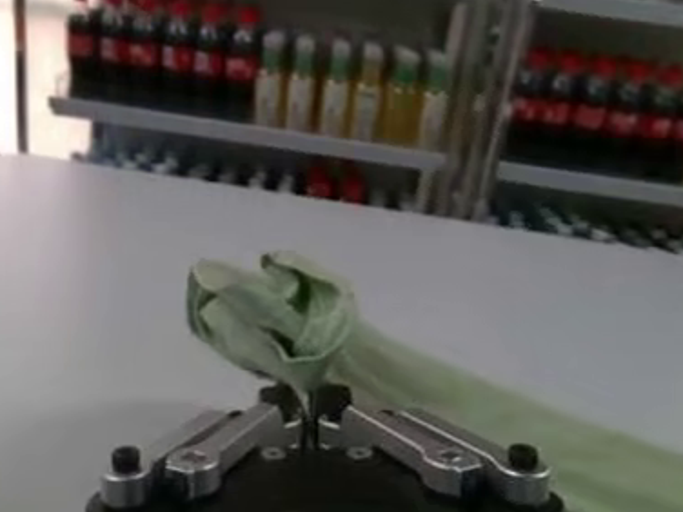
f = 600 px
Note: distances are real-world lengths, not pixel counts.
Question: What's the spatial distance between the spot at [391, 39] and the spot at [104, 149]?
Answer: About 0.79 m apart.

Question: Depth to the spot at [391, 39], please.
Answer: Around 1.57 m.

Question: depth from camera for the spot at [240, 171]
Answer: Roughly 1.49 m from the viewpoint.

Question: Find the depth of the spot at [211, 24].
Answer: The spot at [211, 24] sits about 1.25 m away.

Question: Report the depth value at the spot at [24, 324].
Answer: Its depth is about 0.33 m.

